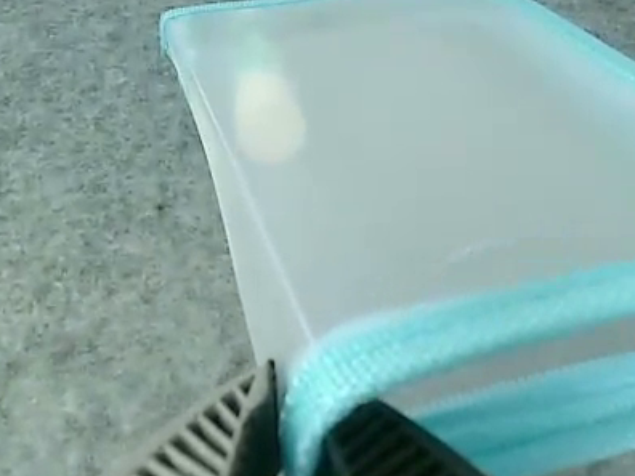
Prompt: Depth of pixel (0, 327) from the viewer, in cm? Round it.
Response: Around 22cm

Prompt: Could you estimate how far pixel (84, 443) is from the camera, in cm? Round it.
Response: Around 20cm

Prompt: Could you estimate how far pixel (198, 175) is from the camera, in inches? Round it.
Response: Around 9in

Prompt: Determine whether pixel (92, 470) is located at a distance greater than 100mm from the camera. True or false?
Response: True

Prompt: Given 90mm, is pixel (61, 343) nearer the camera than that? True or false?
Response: False

